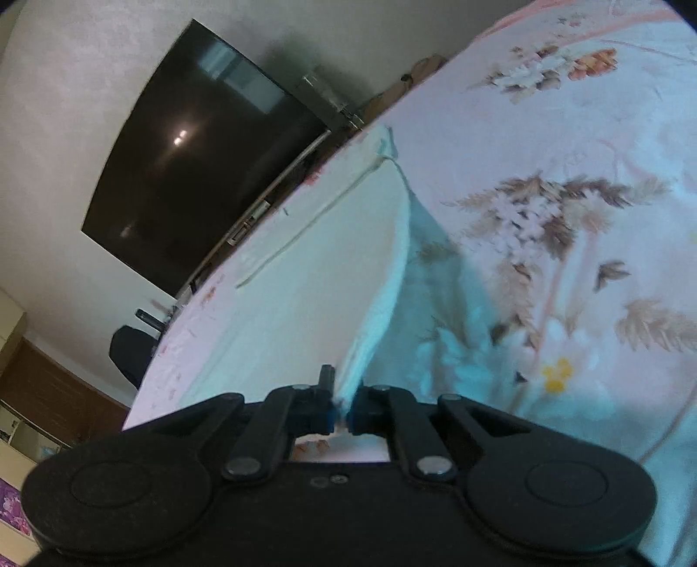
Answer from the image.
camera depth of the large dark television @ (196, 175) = 112.8 cm
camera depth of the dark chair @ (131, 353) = 211.8 cm
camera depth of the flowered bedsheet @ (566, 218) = 15.2 cm
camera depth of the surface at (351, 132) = 103.3 cm
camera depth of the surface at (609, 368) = 10.0 cm
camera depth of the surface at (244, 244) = 77.6 cm
